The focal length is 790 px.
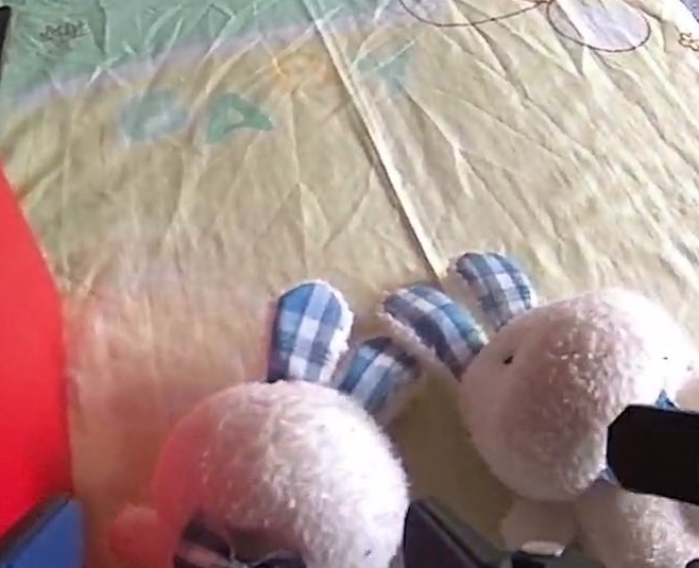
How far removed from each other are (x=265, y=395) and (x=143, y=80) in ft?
0.864

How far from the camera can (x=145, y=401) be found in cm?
31.0

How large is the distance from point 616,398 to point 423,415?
0.088 meters

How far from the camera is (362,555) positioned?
0.735 feet

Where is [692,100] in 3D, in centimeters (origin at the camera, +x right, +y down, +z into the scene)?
(19.6, -10.4, 41.1)

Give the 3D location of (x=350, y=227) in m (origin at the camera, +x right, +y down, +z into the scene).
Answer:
(0.000, -0.026, 0.361)

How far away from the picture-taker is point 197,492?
0.222 meters

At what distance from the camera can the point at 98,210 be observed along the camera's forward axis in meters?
0.372

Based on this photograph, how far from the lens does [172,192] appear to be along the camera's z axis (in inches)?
14.88

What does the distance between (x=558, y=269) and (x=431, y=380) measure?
0.276 ft

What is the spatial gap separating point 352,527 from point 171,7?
1.219 feet

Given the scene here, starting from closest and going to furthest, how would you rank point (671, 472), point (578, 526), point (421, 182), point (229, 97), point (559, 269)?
point (671, 472) < point (578, 526) < point (559, 269) < point (421, 182) < point (229, 97)

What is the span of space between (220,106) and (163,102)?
3.4 centimetres

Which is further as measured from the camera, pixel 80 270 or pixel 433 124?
pixel 433 124

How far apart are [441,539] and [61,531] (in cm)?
6.2

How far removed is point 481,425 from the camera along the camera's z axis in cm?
25.8

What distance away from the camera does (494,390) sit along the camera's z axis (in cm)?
25.7

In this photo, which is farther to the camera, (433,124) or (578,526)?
(433,124)

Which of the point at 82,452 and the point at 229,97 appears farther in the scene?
the point at 229,97

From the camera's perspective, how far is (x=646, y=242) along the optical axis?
1.159 feet

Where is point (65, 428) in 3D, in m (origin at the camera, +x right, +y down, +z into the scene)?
(-0.113, 0.058, 0.299)

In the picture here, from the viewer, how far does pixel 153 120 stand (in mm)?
410

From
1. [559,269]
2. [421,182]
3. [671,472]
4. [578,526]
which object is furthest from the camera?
[421,182]
